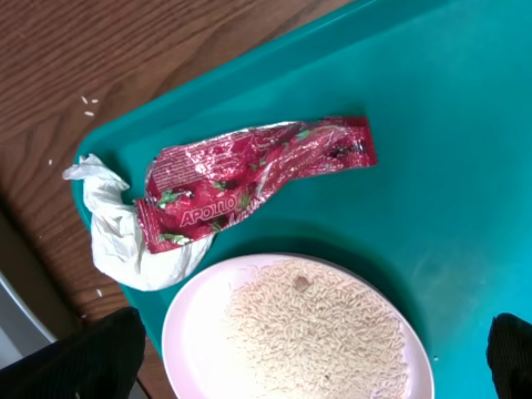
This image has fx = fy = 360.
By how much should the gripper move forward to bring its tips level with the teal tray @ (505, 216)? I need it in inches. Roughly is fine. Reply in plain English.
Approx. 4 in.
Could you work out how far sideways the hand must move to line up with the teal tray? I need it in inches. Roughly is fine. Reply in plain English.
From here, 4 in right.
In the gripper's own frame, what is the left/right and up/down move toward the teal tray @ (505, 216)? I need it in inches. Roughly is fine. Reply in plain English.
Go 4 in right and 1 in down.
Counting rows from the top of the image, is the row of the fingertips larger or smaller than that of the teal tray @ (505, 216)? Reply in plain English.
The row number is larger for the fingertips.
